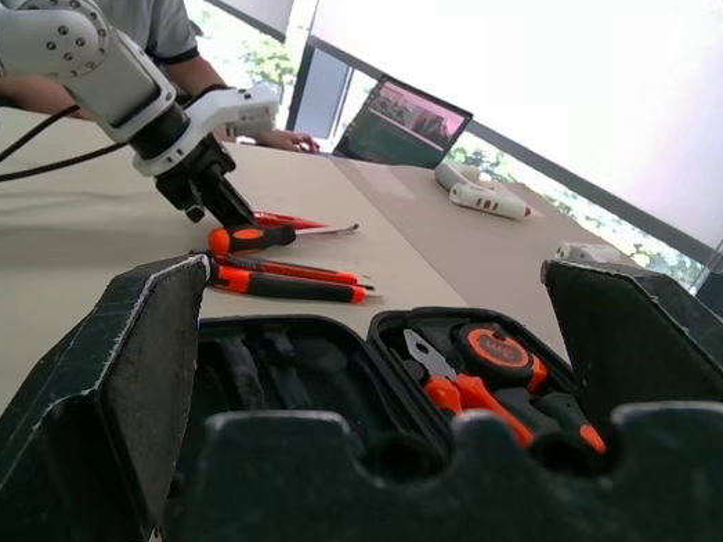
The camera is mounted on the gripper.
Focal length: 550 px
1. Checking: how far is the spot at pixel 508,246 from the spot at pixel 542,18? Use cm. Leave out the unit.
63.4
2. From where this photo was taken, how far away is the spot at pixel 266,495? Use cm. Leave out the unit.
4.3
3. What's farther from the viewpoint: the spot at pixel 24,71 or the spot at pixel 542,18?
spot at pixel 542,18
4. Which is farther out, the spot at pixel 223,358 or the spot at pixel 508,246?
spot at pixel 508,246
5. Tell me how far into the scene the spot at pixel 495,15 sits, measured from the camera. Use cm. Leave out the unit.
114.5
6. How far would I have to move to get from the spot at pixel 24,71 to the spot at pixel 481,198 in a straight line? Use cm. Leave out the unit.
55.7
7. Can you tell how far the spot at pixel 481,198 is from the camera? Use cm. Leave out the unit.
73.5
